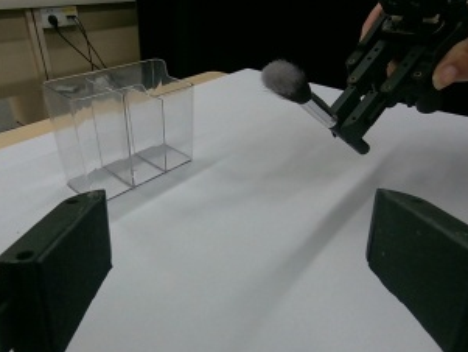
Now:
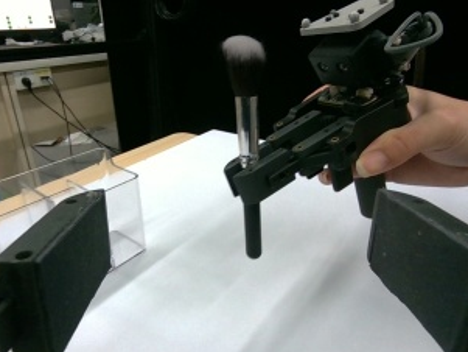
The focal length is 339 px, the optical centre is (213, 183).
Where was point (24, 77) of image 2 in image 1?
[50, 14]
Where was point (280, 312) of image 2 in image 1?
[319, 213]
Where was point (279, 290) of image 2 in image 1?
[317, 198]
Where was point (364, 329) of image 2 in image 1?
hidden
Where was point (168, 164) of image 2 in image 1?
[205, 95]
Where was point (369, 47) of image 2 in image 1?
out of view
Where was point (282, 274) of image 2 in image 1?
[320, 186]
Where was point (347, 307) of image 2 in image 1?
hidden
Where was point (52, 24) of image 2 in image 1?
out of view
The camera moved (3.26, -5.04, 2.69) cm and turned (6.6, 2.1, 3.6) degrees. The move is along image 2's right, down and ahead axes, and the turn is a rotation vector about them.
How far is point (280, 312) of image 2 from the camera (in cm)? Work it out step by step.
Match in image 1: (319, 213)
Lens distortion: small
Corrected for the turn = (319, 213) rotated by (-6.6, -2.1, -3.6) degrees = (310, 246)
Parallax in y = 246 - 312 = -66 px
Pixels from centre = 246 - 183 = 63 px
Depth = (focal length × move down - pixels from centre × move ahead) / parallax = (339 × (-5.04) - 63 × 2.69) / (-66) = (-1708.56 - 169.47) / (-66) = -1878.03 / (-66) = 28.5 cm
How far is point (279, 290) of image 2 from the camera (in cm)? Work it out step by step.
Match in image 1: (317, 198)
Lens distortion: small
Corrected for the turn = (317, 198) rotated by (-6.6, -2.1, -3.6) degrees = (307, 231)
Parallax in y = 231 - 290 = -59 px
Pixels from centre = 231 - 183 = 48 px
Depth = (focal length × move down - pixels from centre × move ahead) / parallax = (339 × (-5.04) - 48 × 2.69) / (-59) = (-1708.56 - 129.12) / (-59) = -1837.68 / (-59) = 31.1 cm
